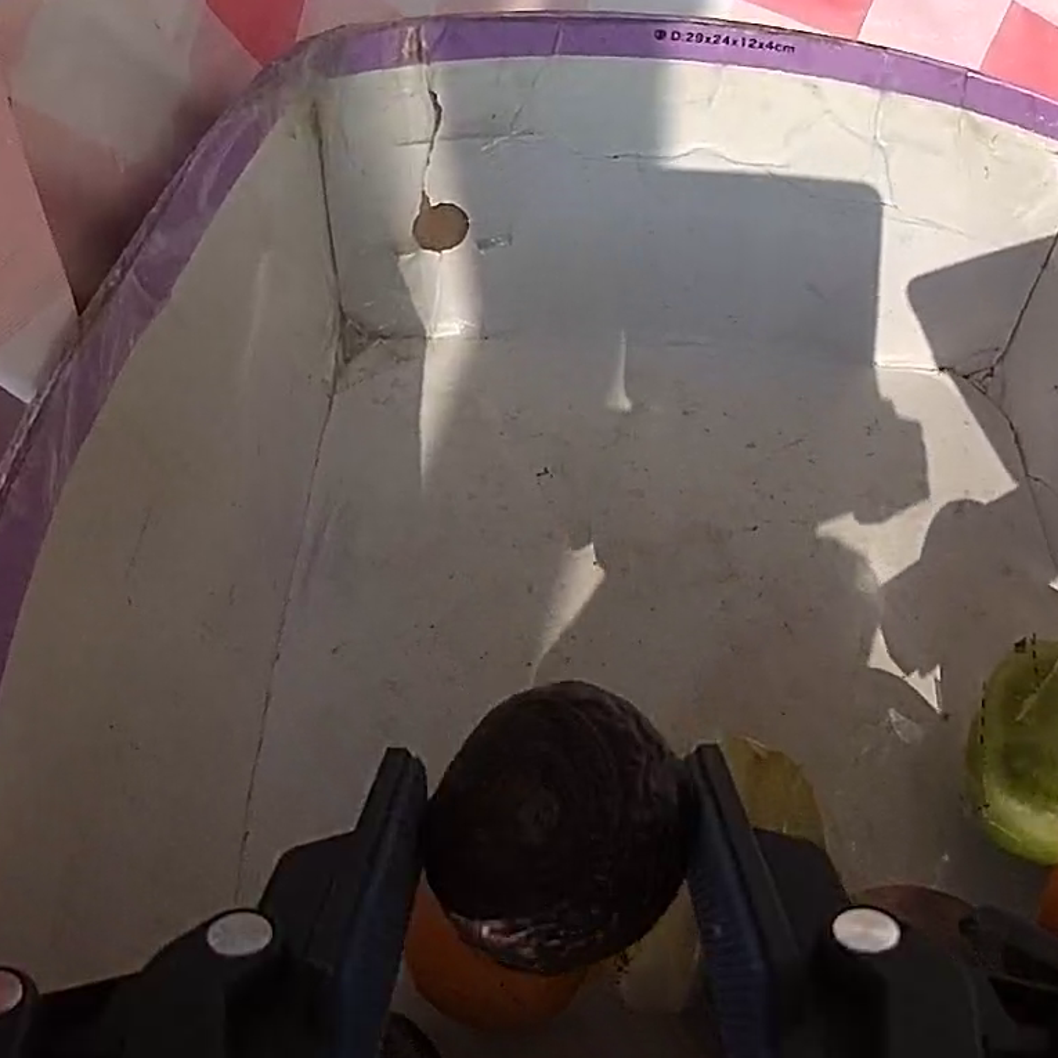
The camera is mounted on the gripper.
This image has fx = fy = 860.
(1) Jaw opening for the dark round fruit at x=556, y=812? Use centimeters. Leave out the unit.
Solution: 3.4
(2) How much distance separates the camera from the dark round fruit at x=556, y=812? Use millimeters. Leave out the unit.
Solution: 104
